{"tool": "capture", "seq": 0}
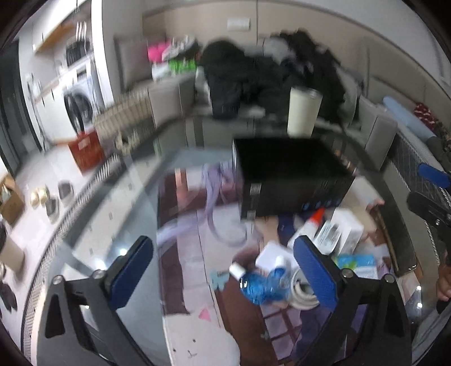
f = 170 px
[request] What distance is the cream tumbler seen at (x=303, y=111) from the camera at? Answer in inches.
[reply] ~14.1 in.
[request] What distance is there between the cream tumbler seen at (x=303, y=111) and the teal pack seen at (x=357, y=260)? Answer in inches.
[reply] ~13.4 in.
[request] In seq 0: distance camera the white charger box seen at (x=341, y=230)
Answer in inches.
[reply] ~6.8 in.
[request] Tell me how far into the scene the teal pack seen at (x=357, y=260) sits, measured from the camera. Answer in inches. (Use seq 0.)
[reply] ~6.5 in.
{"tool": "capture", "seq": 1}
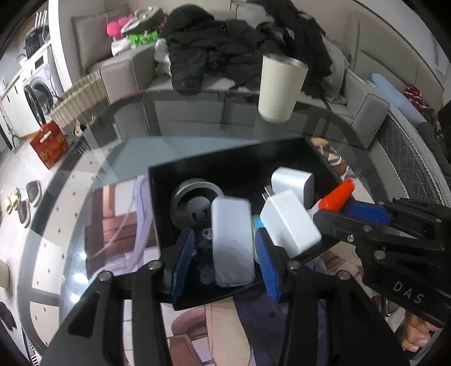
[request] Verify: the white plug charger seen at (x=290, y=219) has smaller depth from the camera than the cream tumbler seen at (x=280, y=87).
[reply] Yes.
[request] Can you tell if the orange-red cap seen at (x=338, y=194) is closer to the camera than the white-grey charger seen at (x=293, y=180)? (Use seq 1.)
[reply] Yes.
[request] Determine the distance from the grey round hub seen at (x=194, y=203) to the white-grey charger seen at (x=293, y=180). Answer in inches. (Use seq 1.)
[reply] ~3.9 in.
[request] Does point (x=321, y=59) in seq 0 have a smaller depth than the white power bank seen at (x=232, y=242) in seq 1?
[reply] No.
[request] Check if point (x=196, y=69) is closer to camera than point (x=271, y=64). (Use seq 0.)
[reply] No.
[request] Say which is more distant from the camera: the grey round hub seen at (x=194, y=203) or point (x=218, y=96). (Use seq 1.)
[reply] Point (x=218, y=96).
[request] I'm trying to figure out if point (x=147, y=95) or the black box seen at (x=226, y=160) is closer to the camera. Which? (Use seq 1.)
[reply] The black box seen at (x=226, y=160).
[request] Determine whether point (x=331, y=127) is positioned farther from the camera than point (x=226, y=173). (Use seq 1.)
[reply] Yes.
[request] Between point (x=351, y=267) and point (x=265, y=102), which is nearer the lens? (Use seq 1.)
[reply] Point (x=351, y=267).
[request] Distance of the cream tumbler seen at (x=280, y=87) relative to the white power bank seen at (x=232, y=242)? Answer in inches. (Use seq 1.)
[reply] ~10.3 in.
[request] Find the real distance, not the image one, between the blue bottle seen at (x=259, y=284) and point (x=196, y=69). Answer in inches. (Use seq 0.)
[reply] ~47.7 in.
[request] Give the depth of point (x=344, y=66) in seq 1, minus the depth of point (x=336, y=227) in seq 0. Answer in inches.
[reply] 14.9 in.
